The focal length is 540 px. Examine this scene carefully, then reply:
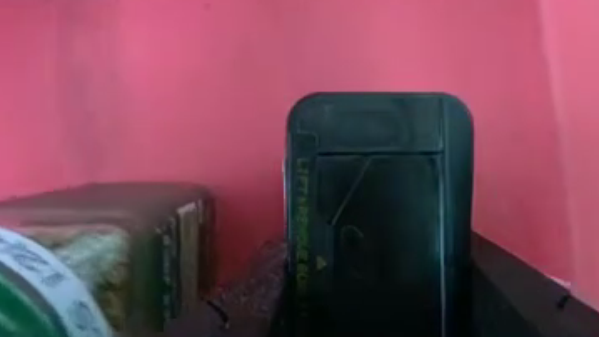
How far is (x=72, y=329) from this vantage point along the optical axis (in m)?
0.075

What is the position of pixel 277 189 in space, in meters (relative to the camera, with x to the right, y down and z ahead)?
(-0.007, 0.007, 0.175)

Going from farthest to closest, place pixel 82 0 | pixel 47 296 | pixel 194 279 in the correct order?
pixel 82 0, pixel 194 279, pixel 47 296

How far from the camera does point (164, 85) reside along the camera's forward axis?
17.4 cm

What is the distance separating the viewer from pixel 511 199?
175mm

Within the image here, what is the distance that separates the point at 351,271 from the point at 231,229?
93 mm

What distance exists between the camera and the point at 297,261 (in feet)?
0.293

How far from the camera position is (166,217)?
0.128m

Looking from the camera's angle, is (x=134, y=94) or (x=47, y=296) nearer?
(x=47, y=296)

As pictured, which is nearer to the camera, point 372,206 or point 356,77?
point 372,206

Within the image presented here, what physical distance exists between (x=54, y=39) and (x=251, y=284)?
0.130m

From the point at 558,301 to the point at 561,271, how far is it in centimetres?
11.5

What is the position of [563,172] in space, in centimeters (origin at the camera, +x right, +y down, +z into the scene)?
(8.6, 0.1, 17.4)

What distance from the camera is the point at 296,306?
0.089 metres

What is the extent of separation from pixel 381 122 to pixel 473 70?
0.096m

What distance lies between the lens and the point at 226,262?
17.6 centimetres

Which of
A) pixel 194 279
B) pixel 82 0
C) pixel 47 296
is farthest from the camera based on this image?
pixel 82 0

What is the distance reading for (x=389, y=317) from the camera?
0.087m

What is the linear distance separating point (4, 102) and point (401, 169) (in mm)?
141

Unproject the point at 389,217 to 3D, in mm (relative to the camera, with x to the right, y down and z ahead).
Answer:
(15, 8, 89)

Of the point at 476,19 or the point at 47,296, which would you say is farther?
the point at 476,19

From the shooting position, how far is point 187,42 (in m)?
0.173
